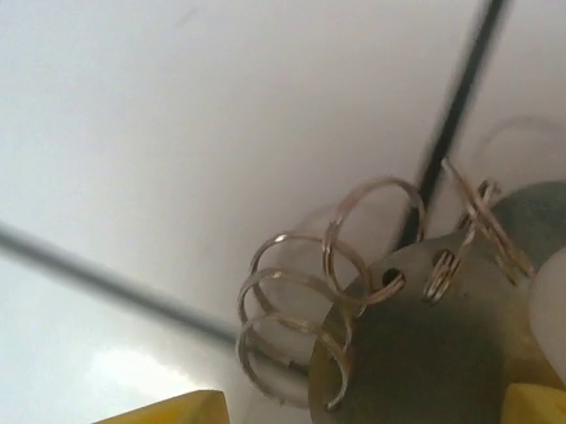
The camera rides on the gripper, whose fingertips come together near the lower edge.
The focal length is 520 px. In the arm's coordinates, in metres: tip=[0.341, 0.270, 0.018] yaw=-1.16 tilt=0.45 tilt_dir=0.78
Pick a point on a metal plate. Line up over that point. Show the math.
Metal plate: at (434, 368)
Going straight down, the gripper lands at: (369, 404)
Error right in the image ~ 0.012 m
Error up in the image ~ 0.008 m
Image right, in the arm's axes = (cos(yaw), sin(yaw)) = (cos(-1.16), sin(-1.16)) = (0.399, -0.917)
Image up, in the arm's axes = (-sin(yaw), cos(yaw)) = (0.917, 0.399)
Move = error right * image right + error up * image up = 0.012 * (0.399, -0.917) + 0.008 * (0.917, 0.399) = (0.012, -0.008) m
Goal = tip + move = (0.341, 0.270) + (0.012, -0.008) = (0.353, 0.262) m
Length of the move = sqrt(0.012**2 + (-0.008)**2) = 0.014 m
Lined up already (within 0.02 m)? 0.014 < 0.02, so yes
